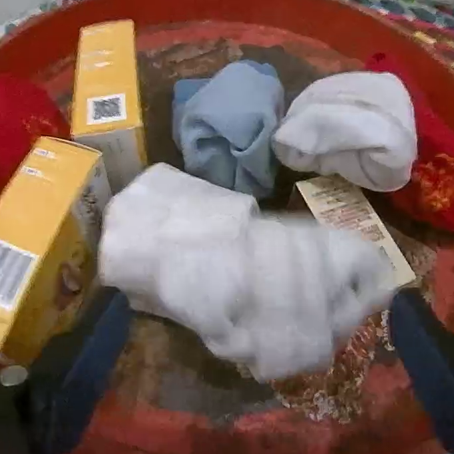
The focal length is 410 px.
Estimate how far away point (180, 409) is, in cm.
14.0
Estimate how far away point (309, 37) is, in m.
0.298
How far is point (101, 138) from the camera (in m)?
0.158
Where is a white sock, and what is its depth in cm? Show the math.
Pixel: (238, 264)
Edges: (200, 338), (272, 214)
Size in the image = √((272 - 200)² + (338 - 214)²) = 143 px
Physical size ≈ 4.9 cm
Depth = focal length · physical size / size in the image = 410 · 4.9 / 143 = 14.0 cm
